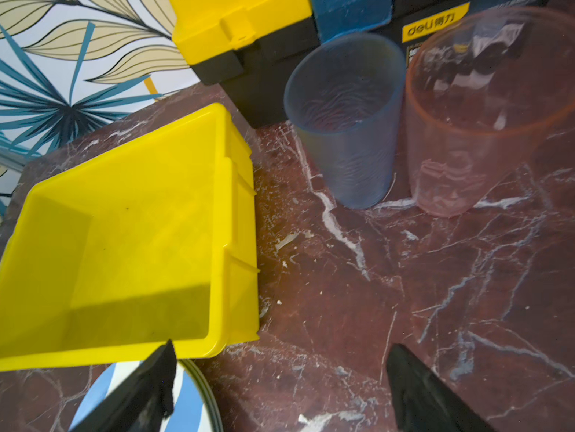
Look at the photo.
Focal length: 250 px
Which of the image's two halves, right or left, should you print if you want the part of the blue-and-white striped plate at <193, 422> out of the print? right
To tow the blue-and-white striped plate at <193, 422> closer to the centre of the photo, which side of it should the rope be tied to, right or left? right
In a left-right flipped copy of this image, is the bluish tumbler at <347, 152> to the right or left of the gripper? left
